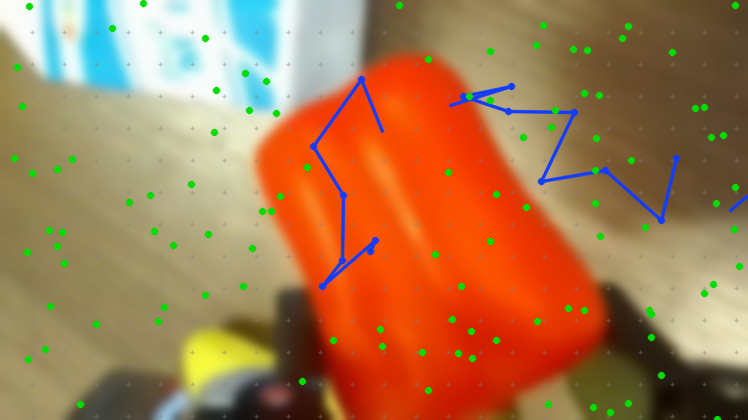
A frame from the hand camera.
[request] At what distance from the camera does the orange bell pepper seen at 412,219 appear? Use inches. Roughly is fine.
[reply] 6 inches
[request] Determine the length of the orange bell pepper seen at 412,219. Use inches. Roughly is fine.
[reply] 2 inches
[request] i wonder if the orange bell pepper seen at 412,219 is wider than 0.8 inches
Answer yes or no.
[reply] yes
